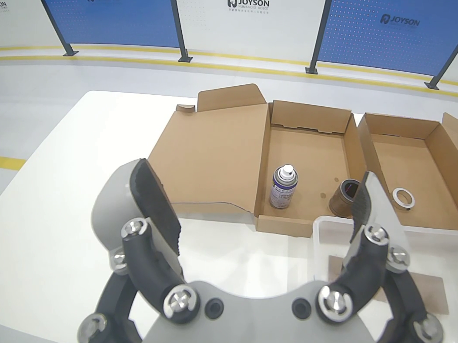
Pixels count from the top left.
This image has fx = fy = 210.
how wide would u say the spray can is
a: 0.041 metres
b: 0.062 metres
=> a
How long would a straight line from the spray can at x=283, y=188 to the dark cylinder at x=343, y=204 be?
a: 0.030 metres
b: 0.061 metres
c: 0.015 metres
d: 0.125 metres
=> d
